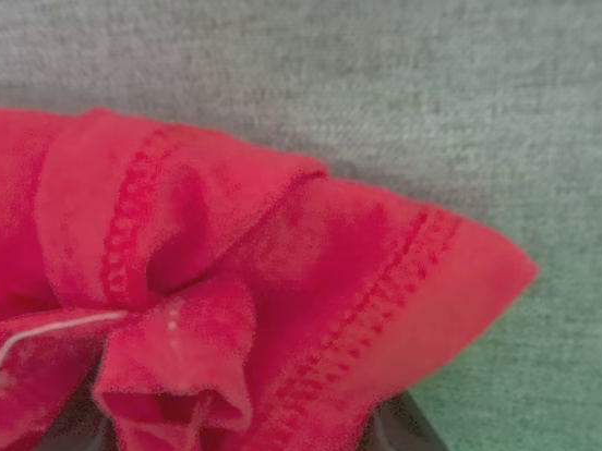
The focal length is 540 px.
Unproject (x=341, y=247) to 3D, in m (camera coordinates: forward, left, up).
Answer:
(0.078, -0.006, -0.003)

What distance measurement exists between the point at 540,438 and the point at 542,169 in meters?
0.040

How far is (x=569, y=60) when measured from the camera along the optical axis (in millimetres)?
76

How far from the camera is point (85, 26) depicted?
79mm

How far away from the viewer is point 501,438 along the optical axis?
84 millimetres

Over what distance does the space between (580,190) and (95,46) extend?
2.83 inches

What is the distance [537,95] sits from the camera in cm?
7.6

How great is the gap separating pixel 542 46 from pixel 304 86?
3.1cm

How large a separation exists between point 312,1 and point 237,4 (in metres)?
0.010

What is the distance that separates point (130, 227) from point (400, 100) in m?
0.041

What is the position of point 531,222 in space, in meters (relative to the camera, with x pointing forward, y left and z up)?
(0.078, -0.031, 0.000)

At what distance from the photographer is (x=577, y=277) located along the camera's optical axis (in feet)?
0.260

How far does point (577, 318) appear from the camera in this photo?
8.0cm

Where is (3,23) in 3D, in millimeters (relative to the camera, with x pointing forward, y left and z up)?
(80, 46, 32)

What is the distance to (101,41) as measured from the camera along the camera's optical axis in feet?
0.260

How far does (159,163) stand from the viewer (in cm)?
7.3

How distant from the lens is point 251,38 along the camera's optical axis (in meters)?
0.078
